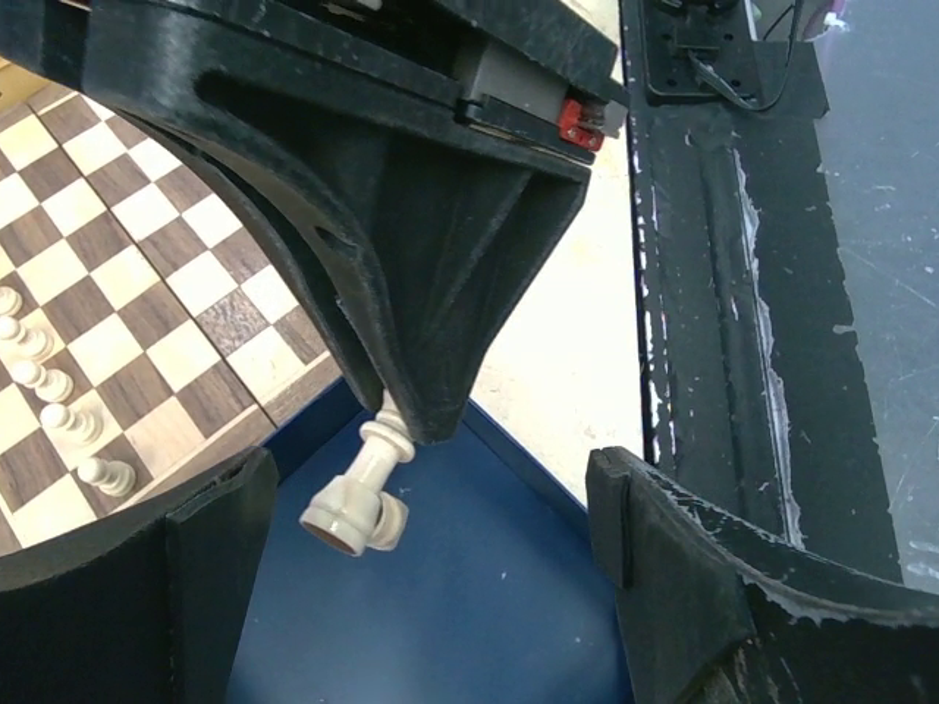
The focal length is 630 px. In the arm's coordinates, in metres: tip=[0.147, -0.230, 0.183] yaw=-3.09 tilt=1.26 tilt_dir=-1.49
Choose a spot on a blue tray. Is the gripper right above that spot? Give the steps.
Blue tray: at (468, 616)
Going straight down, the gripper lands at: (475, 556)
Error right in the picture ≈ -0.002 m
Error up in the picture ≈ -0.026 m
Picture right, in the arm's axes = (cos(yaw), sin(yaw)) = (cos(-3.09), sin(-3.09)) = (-0.999, -0.052)
Picture up, in the arm's axes = (-sin(yaw), cos(yaw)) = (0.052, -0.999)
Move = error right · picture right + error up · picture up = -0.002 · (-0.999, -0.052) + (-0.026) · (0.052, -0.999) = (0.001, 0.026) m
New position = tip + move = (0.147, -0.230) + (0.001, 0.026) = (0.148, -0.204) m
Distance to move = √(0.001² + 0.026²) = 0.026 m
Lined up (within 0.02 m)? 0.026 ≥ 0.02, so no
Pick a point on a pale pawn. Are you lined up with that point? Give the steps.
Pale pawn: at (110, 475)
Going straight down, the gripper lands at: (475, 556)
Error right in the picture ≈ -0.162 m
Error up in the picture ≈ 0.029 m
Picture right, in the arm's axes = (cos(yaw), sin(yaw)) = (cos(-3.09), sin(-3.09)) = (-0.999, -0.052)
Picture up, in the arm's axes = (-sin(yaw), cos(yaw)) = (0.052, -0.999)
Move = error right · picture right + error up · picture up = -0.162 · (-0.999, -0.052) + 0.029 · (0.052, -0.999) = (0.163, -0.021) m
New position = tip + move = (0.147, -0.230) + (0.163, -0.021) = (0.310, -0.251) m
Distance to move = √(0.163² + (-0.021)²) = 0.164 m
Lined up (within 0.02 m)? 0.164 ≥ 0.02, so no
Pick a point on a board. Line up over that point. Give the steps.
Board: at (195, 363)
Going straight down, the gripper lands at: (475, 556)
Error right in the picture ≈ -0.140 m
Error up in the picture ≈ 0.090 m
Picture right, in the arm's axes = (cos(yaw), sin(yaw)) = (cos(-3.09), sin(-3.09)) = (-0.999, -0.052)
Picture up, in the arm's axes = (-sin(yaw), cos(yaw)) = (0.052, -0.999)
Move = error right · picture right + error up · picture up = -0.140 · (-0.999, -0.052) + 0.090 · (0.052, -0.999) = (0.145, -0.083) m
New position = tip + move = (0.147, -0.230) + (0.145, -0.083) = (0.292, -0.313) m
Distance to move = √(0.145² + (-0.083)²) = 0.167 m
Lined up before the move (within 0.02 m)? 0.167 ≥ 0.02, so no
